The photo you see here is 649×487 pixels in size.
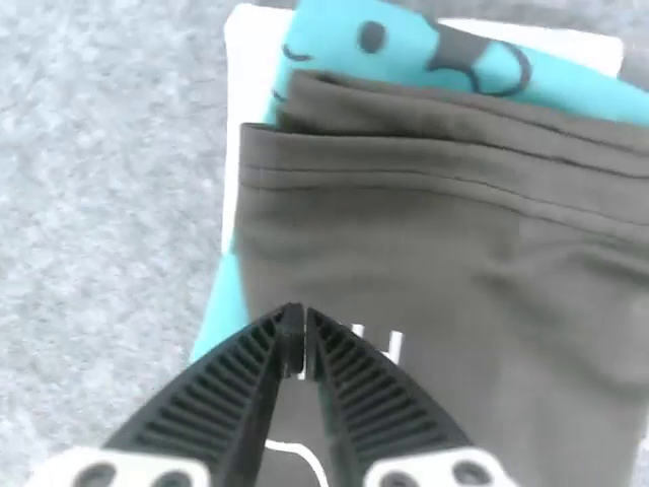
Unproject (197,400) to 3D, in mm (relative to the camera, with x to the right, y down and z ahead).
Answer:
(-27, 31, 92)

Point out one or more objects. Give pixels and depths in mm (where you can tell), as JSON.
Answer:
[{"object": "teal shirt", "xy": [326, 52], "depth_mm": 154}, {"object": "folded dark shirt", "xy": [427, 255]}, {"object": "white shirt", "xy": [249, 70], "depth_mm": 173}]

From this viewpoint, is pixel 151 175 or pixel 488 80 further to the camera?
pixel 151 175

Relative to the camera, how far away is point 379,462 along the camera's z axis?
79mm

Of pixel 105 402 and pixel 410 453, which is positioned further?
pixel 105 402

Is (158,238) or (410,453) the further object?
(158,238)

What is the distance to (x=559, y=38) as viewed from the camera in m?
0.171

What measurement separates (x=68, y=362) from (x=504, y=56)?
21.5 centimetres

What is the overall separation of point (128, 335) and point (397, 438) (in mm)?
156

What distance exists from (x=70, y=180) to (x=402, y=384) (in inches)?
6.48

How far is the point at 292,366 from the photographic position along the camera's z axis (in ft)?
0.406

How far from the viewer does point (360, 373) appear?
103 mm

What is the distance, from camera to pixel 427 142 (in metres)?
0.152

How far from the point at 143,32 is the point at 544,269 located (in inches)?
6.94

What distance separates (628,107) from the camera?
158 mm

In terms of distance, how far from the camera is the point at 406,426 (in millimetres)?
87

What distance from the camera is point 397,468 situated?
0.074 m

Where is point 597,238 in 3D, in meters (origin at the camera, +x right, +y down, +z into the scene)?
(0.092, -0.002, 0.160)
